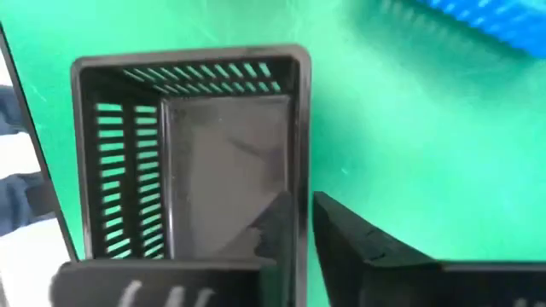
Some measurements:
How far are the fingers' ends from the shallow blue plastic basket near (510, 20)?
A) 2.9in
B) 4.6in
=> B) 4.6in
